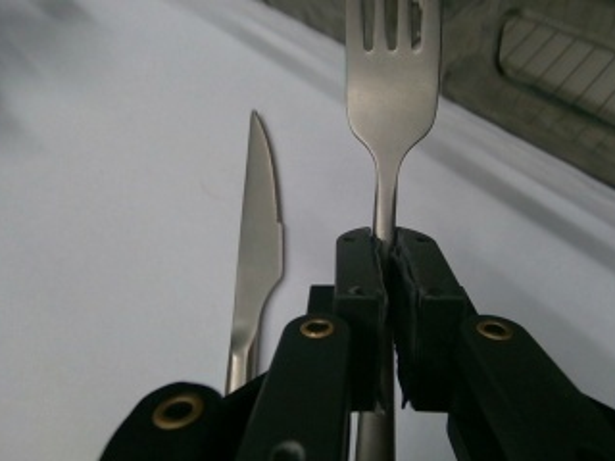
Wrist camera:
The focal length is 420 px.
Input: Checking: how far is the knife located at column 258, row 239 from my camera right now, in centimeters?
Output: About 19.4 centimeters from the camera.
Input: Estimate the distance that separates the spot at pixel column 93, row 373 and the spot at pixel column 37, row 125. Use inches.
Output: Roughly 6.8 inches in a straight line.
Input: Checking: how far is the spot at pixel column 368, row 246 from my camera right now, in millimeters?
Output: 93 millimeters.
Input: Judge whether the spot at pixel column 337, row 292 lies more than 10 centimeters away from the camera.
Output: No
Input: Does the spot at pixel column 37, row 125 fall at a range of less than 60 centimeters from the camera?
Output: Yes
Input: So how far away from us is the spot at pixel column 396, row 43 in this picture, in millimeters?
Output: About 92 millimeters from the camera.
